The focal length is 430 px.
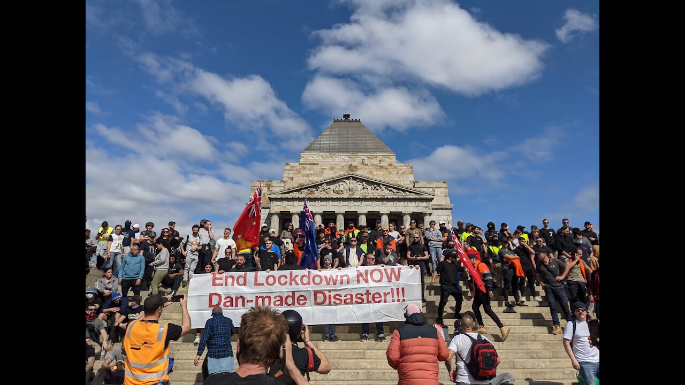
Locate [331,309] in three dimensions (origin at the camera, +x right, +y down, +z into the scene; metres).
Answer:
(-0.24, 2.58, 9.43)

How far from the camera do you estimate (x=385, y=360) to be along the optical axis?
326 inches

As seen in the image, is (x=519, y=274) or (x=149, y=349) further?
(x=519, y=274)

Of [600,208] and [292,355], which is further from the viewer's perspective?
[292,355]

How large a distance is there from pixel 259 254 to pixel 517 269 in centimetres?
648

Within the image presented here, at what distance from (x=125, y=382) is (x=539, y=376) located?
6.77 m

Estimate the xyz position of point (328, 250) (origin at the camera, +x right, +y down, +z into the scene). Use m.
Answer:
(-0.36, 1.54, 11.34)

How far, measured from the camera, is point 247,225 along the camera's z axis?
37.8ft

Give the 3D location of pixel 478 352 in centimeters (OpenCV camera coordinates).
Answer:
(159, 188, 501)

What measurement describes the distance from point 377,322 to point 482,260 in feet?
15.8

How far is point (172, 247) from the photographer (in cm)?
1288

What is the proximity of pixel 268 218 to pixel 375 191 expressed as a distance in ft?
32.4

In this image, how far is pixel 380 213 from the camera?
3803cm

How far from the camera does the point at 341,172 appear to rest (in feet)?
134

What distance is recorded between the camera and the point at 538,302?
10852mm

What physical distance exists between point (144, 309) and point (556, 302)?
27.4ft

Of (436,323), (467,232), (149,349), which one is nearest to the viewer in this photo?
(149,349)

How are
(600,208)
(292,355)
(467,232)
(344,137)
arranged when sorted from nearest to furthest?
(600,208) < (292,355) < (467,232) < (344,137)

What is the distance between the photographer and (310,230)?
10.3 metres

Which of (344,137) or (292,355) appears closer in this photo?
(292,355)

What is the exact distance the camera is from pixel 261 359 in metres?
2.59

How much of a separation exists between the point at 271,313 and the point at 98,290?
845 cm

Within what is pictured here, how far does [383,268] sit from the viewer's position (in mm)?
9680
